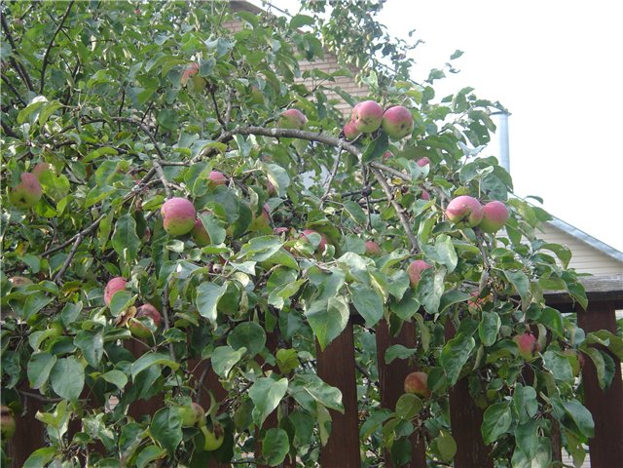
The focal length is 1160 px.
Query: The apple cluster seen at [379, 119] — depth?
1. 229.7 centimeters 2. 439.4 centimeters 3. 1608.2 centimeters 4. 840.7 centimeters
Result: 1. 229.7 centimeters
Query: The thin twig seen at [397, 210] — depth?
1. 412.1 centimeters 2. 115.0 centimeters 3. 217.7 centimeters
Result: 3. 217.7 centimeters
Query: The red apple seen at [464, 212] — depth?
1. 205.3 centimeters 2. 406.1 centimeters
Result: 1. 205.3 centimeters
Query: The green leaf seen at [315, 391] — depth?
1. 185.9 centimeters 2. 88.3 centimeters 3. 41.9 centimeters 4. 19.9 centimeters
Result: 1. 185.9 centimeters
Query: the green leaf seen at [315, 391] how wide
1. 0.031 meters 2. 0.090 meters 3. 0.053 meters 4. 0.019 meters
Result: 3. 0.053 meters
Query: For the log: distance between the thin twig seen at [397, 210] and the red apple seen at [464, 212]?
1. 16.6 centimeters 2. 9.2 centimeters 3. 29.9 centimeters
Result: 1. 16.6 centimeters
